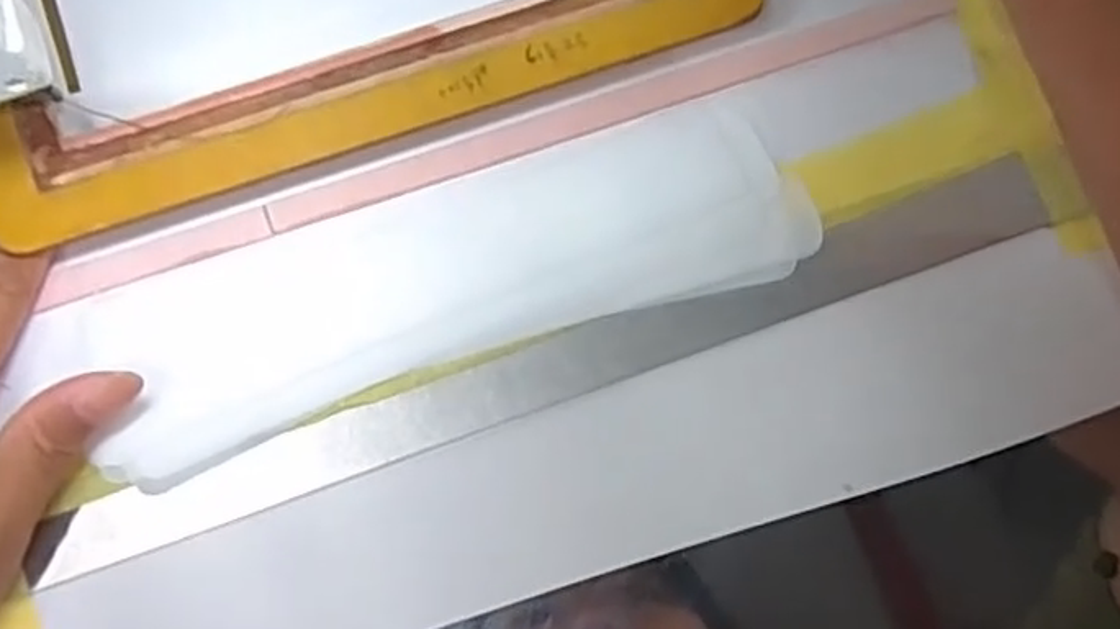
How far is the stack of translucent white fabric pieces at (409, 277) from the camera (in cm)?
30.0
